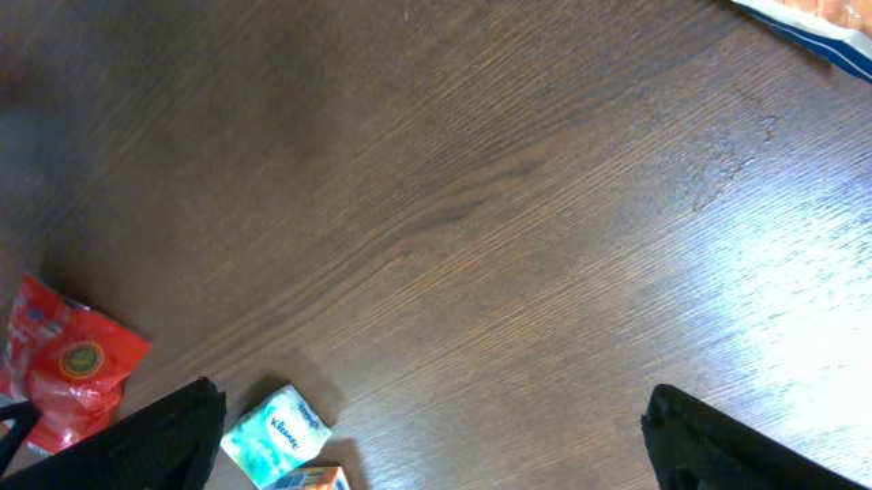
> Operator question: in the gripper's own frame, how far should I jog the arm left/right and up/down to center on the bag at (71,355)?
0.28 m to the left, then 0.15 m down.
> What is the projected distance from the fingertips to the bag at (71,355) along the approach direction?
0.20 m.
